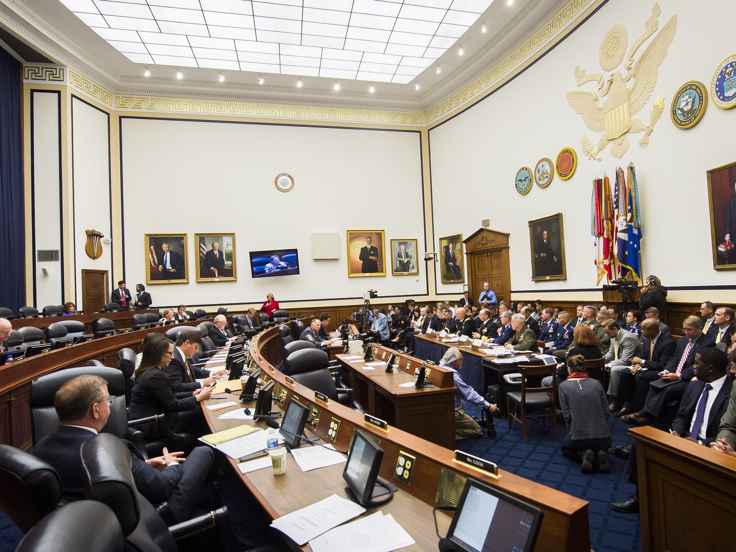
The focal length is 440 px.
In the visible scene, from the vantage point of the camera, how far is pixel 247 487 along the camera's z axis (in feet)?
7.54

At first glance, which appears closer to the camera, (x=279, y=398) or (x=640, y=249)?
(x=279, y=398)

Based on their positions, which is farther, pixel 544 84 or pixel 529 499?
pixel 544 84

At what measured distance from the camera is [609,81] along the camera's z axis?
28.7 ft

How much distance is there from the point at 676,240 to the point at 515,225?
4.30m

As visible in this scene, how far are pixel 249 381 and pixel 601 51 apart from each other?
938 centimetres

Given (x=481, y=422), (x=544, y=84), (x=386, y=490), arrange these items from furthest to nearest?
(x=544, y=84)
(x=481, y=422)
(x=386, y=490)

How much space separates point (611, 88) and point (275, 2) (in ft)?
23.9

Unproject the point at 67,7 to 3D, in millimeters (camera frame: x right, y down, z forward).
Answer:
(-6610, -5885, 9489)

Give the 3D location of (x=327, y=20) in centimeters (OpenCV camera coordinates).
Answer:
(-99, -615, 1064)

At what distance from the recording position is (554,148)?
405 inches

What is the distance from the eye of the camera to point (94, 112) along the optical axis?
11973 mm

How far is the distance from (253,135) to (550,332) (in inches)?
417

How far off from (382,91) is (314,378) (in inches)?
493

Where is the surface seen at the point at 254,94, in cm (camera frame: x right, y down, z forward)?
(-360, -575, 1386)

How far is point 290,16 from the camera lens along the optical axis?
10366mm

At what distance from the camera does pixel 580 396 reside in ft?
13.2

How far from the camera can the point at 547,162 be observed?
34.5ft

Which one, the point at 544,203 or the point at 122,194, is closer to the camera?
the point at 544,203

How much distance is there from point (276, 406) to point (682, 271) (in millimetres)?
7274

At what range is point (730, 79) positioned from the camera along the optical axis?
6608mm

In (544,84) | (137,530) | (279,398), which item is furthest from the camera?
(544,84)

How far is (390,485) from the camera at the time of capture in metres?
1.97
